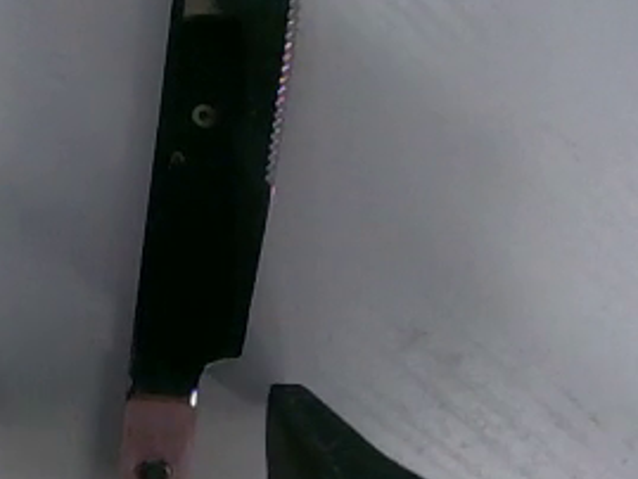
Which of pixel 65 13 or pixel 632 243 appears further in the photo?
pixel 632 243

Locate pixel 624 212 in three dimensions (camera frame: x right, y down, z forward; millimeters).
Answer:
(45, -4, 148)

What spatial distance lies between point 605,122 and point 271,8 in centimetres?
5.2

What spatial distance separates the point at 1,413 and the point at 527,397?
8.7 cm

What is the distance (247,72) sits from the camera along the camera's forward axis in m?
0.126

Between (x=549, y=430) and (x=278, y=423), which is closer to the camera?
(x=278, y=423)

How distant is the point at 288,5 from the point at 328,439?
0.056 m

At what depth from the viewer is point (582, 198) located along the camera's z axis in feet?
0.479

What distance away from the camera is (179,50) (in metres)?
0.123

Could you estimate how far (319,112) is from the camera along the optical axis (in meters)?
0.134

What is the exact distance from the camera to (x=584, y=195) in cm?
14.6

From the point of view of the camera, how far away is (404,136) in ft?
0.450

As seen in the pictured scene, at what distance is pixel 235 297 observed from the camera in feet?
0.457

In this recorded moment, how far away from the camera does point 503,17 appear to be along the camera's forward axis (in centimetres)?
13.3

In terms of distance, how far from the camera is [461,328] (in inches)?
5.97

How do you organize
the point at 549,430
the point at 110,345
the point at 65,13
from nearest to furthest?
the point at 65,13 < the point at 110,345 < the point at 549,430

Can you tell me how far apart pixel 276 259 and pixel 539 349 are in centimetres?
4.6

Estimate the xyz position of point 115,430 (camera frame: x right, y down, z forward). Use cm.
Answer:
(-3.4, 3.1, 14.9)

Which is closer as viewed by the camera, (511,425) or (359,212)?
(359,212)

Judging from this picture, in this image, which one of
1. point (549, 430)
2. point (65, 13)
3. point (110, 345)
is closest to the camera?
point (65, 13)

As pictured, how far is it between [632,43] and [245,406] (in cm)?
7.8

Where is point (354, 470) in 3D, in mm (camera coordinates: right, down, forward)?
(4, 25, 103)

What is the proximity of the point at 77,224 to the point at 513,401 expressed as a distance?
7.8cm
